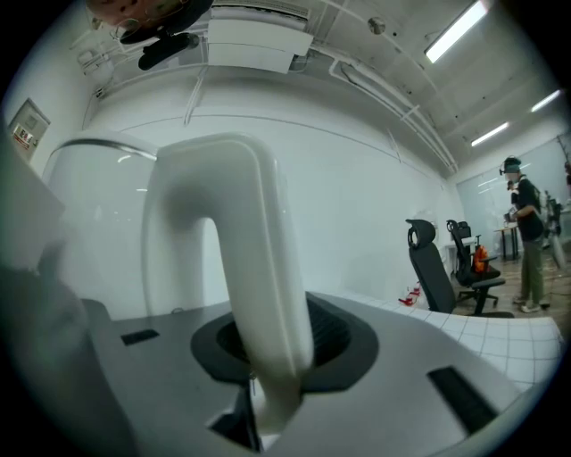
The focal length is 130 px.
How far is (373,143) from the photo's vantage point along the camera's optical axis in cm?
131.3

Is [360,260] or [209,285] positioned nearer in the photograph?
[209,285]

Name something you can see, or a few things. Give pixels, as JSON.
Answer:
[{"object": "person", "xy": [526, 231]}]

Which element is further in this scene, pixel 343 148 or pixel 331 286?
pixel 343 148

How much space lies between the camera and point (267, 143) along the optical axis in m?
0.918

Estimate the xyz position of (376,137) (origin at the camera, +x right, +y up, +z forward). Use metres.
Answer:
(1.183, 1.165, 1.372)

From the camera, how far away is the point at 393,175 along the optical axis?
50.74 inches

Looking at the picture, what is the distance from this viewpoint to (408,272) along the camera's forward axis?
1078 mm

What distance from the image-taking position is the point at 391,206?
116.1 centimetres

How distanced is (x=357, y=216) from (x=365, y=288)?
575 mm

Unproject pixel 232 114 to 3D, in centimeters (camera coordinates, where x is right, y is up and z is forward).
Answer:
(-44.5, 93.7, 89.8)

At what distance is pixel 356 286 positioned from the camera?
0.881 meters

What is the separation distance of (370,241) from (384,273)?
1.062 feet

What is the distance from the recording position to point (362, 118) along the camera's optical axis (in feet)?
4.576

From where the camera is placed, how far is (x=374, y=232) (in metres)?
1.025

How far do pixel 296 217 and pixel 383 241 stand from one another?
0.835 m

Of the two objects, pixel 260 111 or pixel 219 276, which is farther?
pixel 260 111

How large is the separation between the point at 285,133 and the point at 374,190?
953mm
